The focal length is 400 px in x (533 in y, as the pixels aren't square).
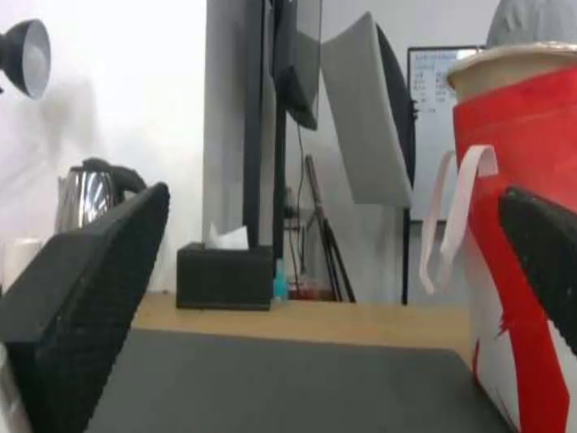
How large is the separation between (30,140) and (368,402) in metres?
0.964

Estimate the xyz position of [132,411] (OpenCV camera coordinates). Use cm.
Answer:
(-18.3, 17.1, 47.3)

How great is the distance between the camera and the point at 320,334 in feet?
2.442

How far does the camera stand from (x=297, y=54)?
2.981 ft

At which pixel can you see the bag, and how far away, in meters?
(551, 174), 0.332 meters

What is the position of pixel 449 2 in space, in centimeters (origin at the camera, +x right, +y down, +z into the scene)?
(127.5, -127.3, 304.1)

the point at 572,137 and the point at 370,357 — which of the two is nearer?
the point at 572,137

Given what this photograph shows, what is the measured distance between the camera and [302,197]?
3225 mm

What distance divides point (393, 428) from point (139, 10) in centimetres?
90.1

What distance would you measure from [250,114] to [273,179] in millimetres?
558

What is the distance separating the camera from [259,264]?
2.811 ft

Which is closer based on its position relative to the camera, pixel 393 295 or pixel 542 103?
pixel 542 103

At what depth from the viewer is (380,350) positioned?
67.0cm

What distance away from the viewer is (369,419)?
0.469 meters

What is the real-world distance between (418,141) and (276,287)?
1.881 meters

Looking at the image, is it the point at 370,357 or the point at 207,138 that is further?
the point at 207,138

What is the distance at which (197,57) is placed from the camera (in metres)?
0.950

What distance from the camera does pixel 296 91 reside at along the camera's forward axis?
99.7 centimetres
